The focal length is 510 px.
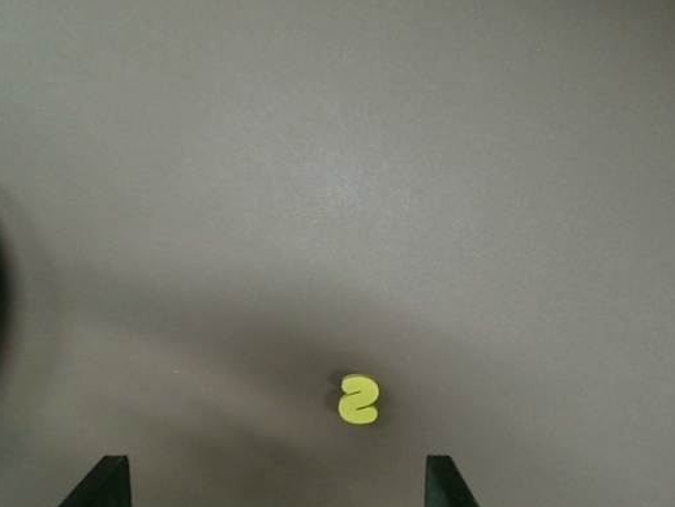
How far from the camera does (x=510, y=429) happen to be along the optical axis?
268 mm

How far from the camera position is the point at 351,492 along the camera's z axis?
0.267 metres

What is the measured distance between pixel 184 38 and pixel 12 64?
9.4 cm

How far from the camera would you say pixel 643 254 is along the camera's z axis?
10.58 inches

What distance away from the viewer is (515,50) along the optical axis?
10.52 inches

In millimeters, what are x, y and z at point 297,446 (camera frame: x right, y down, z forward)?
(-22, 104, 267)

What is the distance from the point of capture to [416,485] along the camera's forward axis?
0.268 m

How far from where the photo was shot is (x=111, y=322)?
0.867 feet

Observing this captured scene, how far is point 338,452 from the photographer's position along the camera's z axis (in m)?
0.267

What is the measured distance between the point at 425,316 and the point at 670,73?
175mm

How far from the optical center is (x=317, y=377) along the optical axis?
267 millimetres

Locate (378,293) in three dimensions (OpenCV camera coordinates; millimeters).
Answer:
(21, 21, 267)

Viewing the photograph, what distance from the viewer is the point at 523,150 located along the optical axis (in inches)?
10.53

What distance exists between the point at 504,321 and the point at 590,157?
0.095 m

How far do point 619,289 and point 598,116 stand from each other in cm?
9.0

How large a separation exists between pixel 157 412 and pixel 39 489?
81mm

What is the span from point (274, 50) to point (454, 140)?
0.104m

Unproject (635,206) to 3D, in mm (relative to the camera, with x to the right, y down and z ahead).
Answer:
(153, -24, 268)
